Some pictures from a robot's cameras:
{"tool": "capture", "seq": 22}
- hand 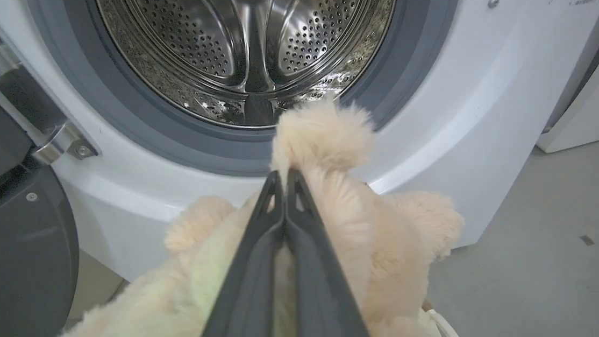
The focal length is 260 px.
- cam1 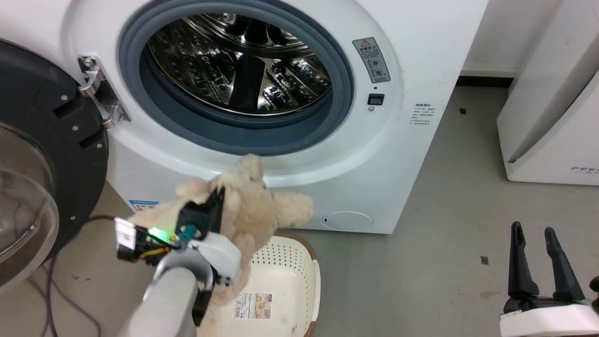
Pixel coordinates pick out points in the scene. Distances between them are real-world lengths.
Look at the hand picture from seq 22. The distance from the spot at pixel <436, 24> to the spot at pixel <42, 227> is 39 centimeters.
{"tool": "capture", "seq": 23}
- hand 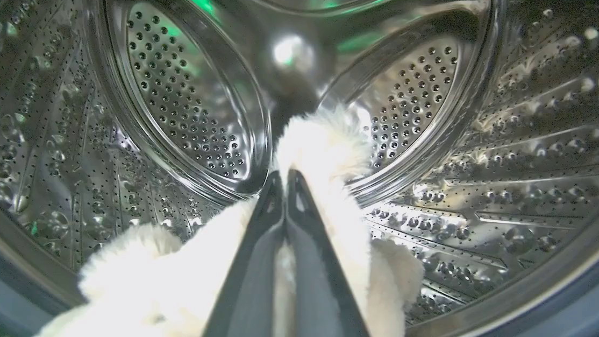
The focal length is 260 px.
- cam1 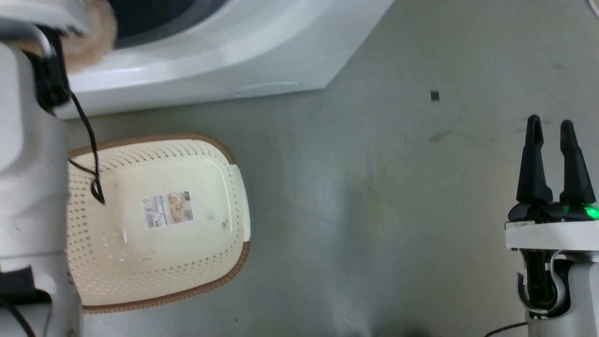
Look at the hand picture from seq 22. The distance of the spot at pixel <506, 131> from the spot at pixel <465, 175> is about 7 centimeters.
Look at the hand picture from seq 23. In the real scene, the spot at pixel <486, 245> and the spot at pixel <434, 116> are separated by 22 centimeters, point to point.
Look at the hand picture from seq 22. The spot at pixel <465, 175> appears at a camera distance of 35 centimeters.
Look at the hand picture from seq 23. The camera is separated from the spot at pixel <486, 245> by 27 centimeters.
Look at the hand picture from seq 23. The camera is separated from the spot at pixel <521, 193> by 26 centimeters.
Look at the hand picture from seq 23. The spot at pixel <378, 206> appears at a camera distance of 43 centimeters.
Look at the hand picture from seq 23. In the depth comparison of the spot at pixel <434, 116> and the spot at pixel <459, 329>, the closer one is the spot at pixel <459, 329>.
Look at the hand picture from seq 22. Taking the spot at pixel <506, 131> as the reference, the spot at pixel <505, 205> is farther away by 28 centimeters.
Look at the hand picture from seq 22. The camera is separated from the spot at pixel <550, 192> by 58 centimeters.
